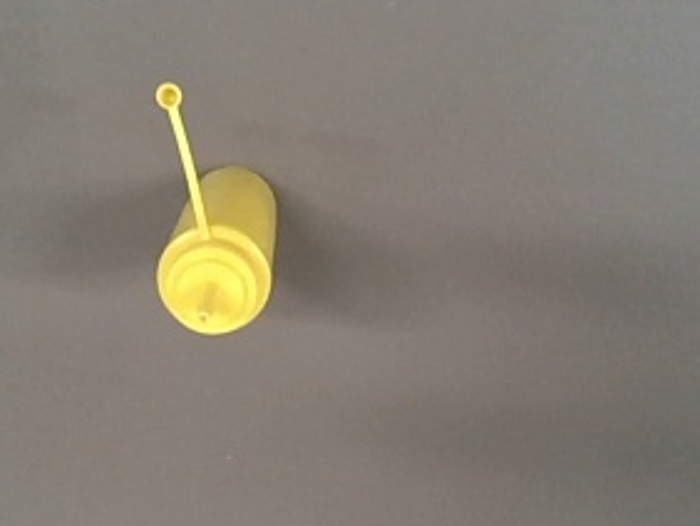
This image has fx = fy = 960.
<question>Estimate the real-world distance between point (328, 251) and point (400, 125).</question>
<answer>0.080 m</answer>
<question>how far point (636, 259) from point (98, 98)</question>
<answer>0.311 m</answer>
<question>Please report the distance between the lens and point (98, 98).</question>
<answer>0.517 m</answer>
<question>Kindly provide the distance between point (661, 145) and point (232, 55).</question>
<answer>0.236 m</answer>
